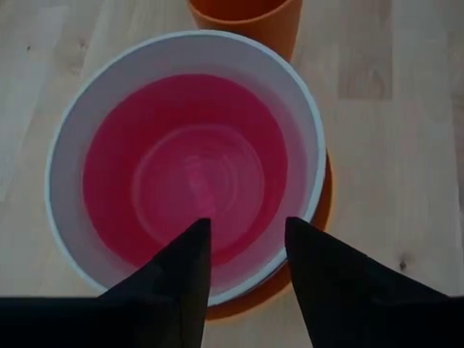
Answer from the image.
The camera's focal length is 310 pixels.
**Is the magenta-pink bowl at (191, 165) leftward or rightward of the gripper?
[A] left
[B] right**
A

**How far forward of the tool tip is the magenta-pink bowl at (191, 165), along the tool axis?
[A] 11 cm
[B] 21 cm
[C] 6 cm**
A

